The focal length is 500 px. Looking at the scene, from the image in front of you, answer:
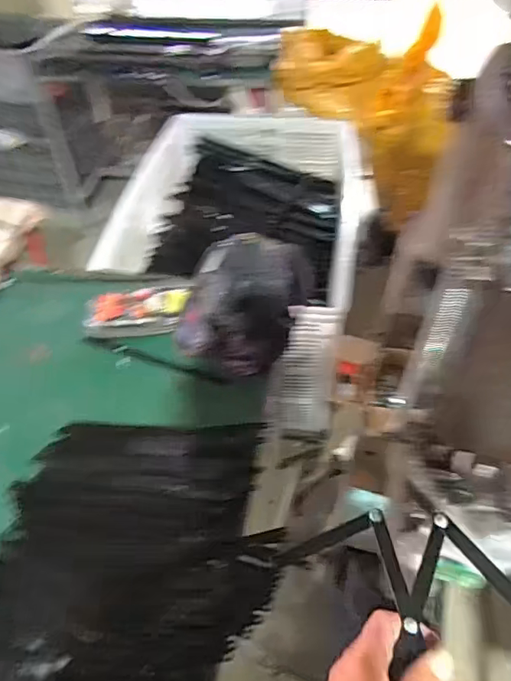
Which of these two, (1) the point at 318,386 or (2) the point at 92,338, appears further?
(1) the point at 318,386

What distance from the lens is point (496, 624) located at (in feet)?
4.176

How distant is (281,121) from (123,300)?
138.1cm

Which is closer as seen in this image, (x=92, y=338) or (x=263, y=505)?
(x=92, y=338)

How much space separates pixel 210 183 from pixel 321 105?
618 millimetres

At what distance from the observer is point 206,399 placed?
93.2 cm

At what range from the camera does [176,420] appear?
37.86 inches

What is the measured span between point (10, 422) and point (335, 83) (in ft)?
6.199

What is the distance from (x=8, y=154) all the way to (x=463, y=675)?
2.725 metres

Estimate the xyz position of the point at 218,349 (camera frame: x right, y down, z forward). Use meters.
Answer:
(-0.062, 0.015, 0.836)

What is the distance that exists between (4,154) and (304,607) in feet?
7.930

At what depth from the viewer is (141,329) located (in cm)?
93.4

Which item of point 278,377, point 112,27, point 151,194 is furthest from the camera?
point 112,27

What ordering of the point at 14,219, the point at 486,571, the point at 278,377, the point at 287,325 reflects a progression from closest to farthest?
the point at 486,571
the point at 287,325
the point at 278,377
the point at 14,219

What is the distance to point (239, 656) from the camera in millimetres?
1175

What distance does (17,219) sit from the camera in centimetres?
159.7

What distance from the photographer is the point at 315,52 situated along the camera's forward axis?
2.156m

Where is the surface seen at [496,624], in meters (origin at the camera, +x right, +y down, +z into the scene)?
(0.617, 0.727, 1.273)

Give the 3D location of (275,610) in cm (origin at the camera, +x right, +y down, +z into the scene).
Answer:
(4.8, 66.8, 123.2)

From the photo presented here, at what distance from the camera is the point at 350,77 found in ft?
6.812

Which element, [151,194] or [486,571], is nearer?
[486,571]

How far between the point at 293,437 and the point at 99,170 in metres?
1.840

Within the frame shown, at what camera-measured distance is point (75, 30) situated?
7.570 feet
